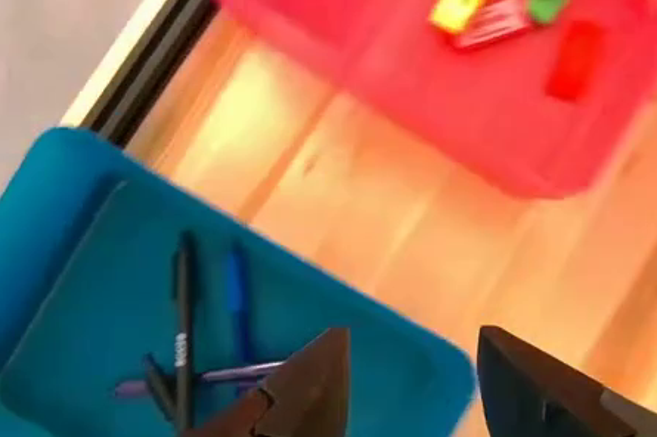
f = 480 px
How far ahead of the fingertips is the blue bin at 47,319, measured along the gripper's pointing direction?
17.1 cm or so.
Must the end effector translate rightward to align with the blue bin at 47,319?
No.
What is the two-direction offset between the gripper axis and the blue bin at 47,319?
The gripper should go 21.8 cm left and 7.7 cm down.
